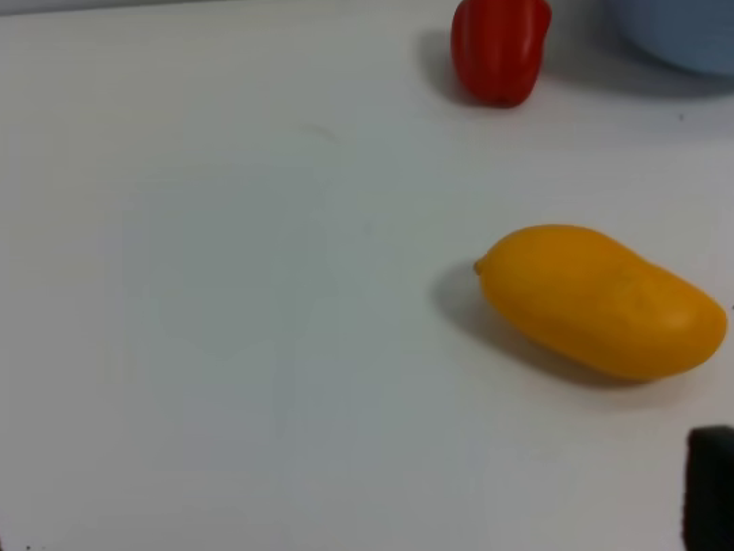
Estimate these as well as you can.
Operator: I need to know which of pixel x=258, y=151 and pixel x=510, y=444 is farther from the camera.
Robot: pixel x=258, y=151
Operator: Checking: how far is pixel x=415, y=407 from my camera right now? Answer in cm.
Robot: 40.2 cm
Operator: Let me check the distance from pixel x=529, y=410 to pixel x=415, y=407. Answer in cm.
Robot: 5.5 cm
